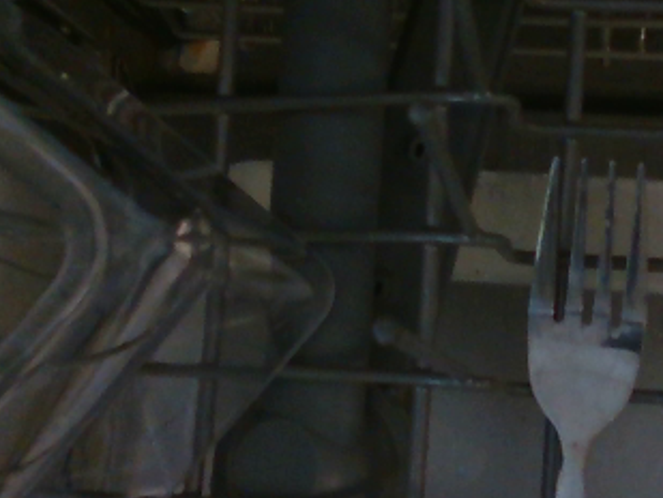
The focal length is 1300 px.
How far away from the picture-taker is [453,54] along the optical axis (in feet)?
0.88

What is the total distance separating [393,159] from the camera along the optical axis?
0.28m

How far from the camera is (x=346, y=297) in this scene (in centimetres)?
26.9

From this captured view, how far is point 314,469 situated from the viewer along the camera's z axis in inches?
10.50

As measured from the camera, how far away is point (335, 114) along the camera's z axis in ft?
0.90

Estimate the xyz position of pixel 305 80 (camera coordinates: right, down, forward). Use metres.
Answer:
(-0.005, -0.035, 0.274)

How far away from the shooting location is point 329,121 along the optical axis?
0.895 feet

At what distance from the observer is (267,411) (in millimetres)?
272

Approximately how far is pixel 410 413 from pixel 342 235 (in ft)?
0.15

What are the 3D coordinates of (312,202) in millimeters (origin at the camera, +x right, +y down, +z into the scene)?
(-4, -10, 272)

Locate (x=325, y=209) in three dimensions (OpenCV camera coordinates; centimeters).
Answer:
(-0.1, -0.8, 27.1)

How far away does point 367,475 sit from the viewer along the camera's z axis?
10.68 inches

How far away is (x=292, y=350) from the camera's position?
0.842ft
